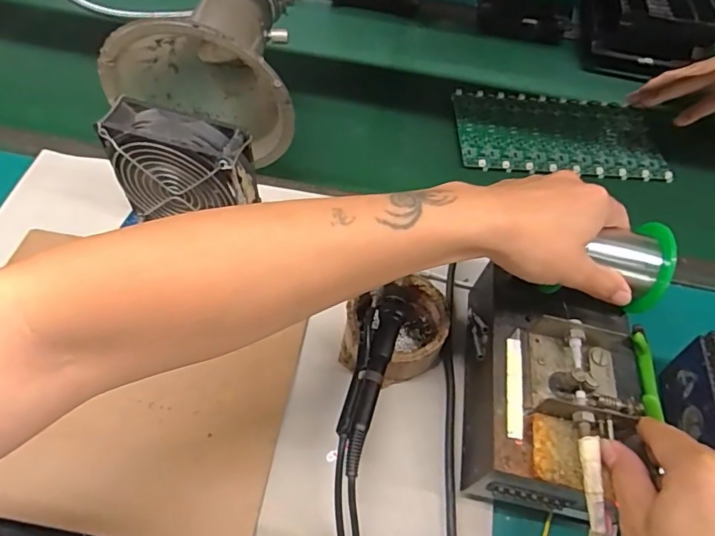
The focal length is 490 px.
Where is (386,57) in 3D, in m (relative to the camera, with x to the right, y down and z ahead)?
(0.041, -0.295, 0.690)

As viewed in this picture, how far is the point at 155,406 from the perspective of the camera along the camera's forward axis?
39.0 centimetres

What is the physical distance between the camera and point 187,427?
384 mm

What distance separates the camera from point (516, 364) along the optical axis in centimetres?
35.1

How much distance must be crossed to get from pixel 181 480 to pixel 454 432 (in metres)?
0.209

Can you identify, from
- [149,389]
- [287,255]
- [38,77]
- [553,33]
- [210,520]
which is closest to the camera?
[287,255]

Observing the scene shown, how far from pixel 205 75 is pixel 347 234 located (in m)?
0.373

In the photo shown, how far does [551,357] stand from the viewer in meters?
0.361

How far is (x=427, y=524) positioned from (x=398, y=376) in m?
0.111

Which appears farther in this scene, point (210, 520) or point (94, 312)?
point (210, 520)

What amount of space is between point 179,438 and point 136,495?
46mm

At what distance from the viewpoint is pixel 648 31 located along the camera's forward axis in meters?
0.663

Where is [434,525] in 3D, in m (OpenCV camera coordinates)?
(0.055, 0.186, 0.355)

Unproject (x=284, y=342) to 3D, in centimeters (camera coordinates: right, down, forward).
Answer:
(-6.3, 6.4, 42.2)

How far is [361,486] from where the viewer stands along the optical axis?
0.367 metres

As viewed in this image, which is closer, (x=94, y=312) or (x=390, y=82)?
(x=94, y=312)

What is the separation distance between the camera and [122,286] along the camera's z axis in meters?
0.224

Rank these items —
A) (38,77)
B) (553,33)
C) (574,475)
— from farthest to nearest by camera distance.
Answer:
(553,33) → (38,77) → (574,475)

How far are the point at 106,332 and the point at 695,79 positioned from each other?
701 mm

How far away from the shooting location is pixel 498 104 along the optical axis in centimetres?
63.0

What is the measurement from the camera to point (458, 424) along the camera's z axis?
391mm

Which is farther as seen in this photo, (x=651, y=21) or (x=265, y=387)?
(x=651, y=21)

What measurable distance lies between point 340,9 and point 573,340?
0.641m
